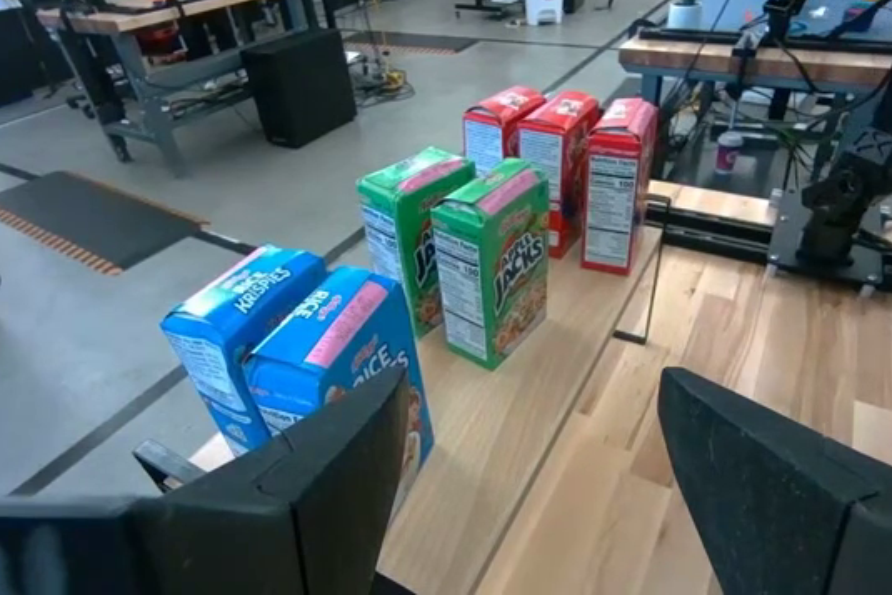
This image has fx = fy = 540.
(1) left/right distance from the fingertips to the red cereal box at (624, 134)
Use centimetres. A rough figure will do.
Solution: 8 cm right.
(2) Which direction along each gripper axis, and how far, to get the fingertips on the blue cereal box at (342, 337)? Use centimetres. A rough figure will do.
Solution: 7 cm left, then 4 cm down, then 11 cm forward.
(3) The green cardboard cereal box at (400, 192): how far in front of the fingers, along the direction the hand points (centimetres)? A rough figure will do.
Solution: Approximately 25 cm.
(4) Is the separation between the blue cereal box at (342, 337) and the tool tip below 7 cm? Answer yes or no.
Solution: No.
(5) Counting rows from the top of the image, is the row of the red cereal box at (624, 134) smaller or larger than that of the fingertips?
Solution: Smaller.
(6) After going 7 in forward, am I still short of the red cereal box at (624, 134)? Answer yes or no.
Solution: Yes.
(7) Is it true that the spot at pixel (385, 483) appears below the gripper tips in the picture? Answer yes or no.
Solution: Yes.
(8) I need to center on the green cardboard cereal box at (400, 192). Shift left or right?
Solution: Left.
